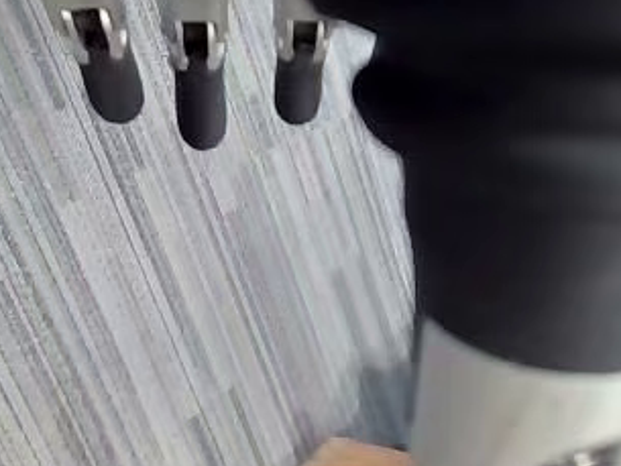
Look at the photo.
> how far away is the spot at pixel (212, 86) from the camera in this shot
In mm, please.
171 mm.
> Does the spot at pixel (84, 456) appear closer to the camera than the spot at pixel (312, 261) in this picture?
Yep.
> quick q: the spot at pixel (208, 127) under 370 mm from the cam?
Yep.
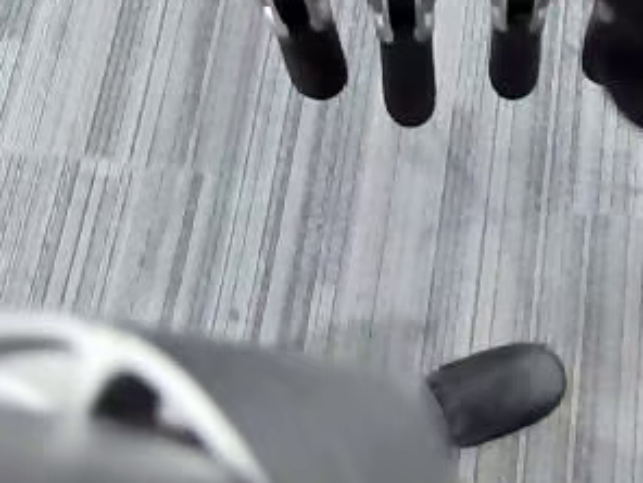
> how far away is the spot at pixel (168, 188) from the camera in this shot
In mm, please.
647 mm.
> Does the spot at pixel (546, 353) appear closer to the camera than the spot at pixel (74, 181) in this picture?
Yep.
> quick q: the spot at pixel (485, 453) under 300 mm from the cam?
Nope.
